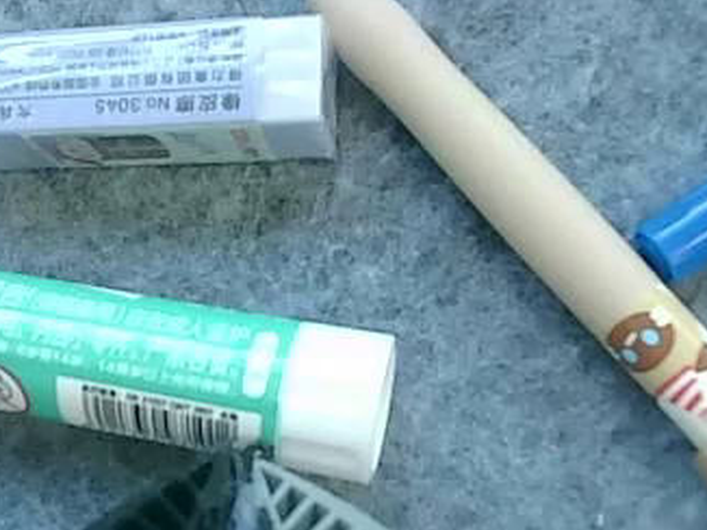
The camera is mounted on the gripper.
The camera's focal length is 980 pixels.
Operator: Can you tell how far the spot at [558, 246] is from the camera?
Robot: 13.3cm
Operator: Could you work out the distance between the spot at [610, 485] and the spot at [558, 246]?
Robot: 3.3cm
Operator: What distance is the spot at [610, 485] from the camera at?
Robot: 13.4cm
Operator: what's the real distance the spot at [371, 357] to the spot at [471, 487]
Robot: 2.6cm
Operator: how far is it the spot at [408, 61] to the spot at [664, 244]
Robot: 4.2cm
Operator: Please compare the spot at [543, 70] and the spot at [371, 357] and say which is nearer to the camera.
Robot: the spot at [371, 357]
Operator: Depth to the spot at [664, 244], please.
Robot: 13.4cm
